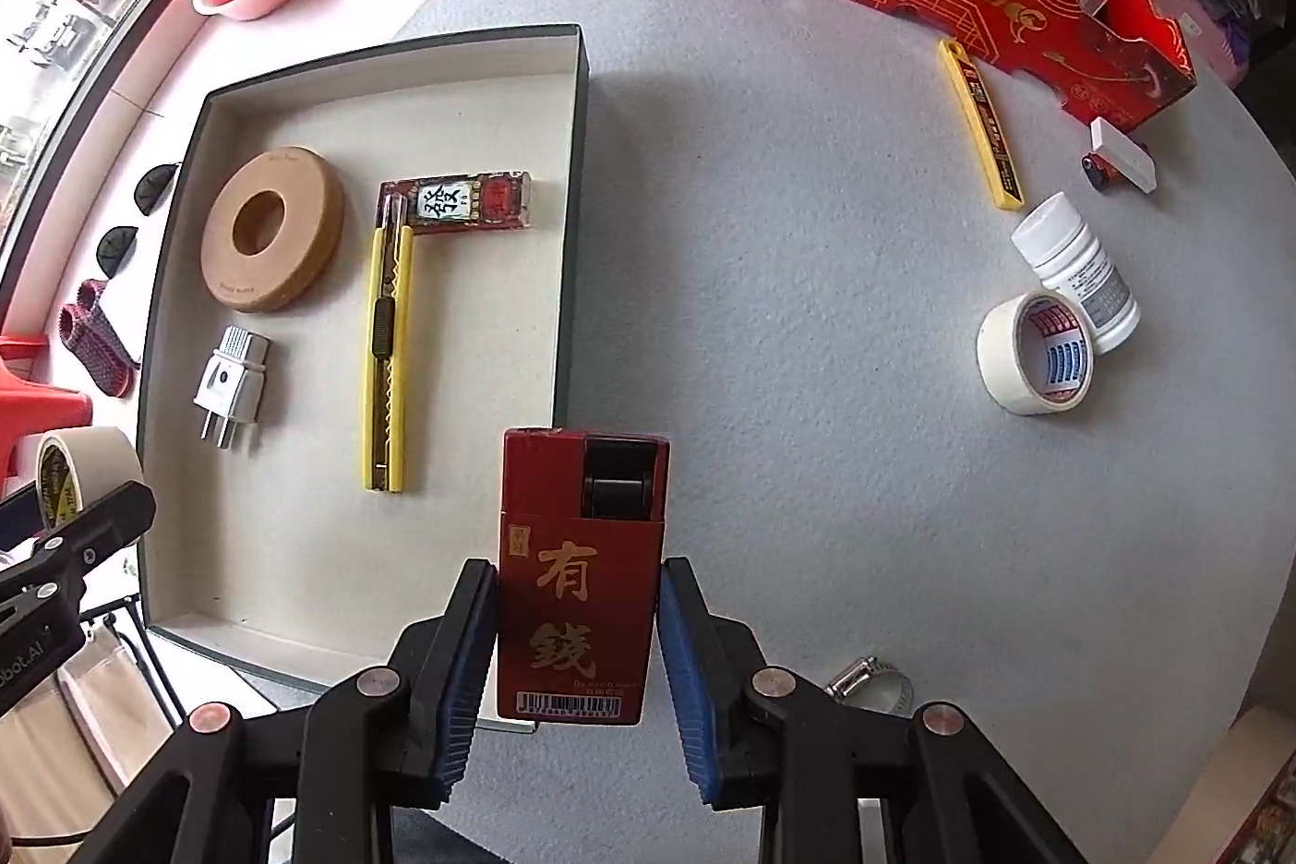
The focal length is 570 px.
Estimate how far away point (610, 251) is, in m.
0.23
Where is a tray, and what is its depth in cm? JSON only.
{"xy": [282, 570], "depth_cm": 23.8}
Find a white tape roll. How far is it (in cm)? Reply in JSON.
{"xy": [1035, 353], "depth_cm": 20.1}
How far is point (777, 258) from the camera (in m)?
0.22
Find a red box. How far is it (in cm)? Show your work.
Pixel: (583, 498)
Opposite edges: (500, 572), (658, 582)
Size in the image = sqrt((658 - 500)^2 + (582 - 572)^2) = 158 px
Real size: about 3.2 cm
Depth = focal length * real size / size in the image = 570 * 3.2 / 158 = 11.5 cm
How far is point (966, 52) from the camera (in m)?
0.21
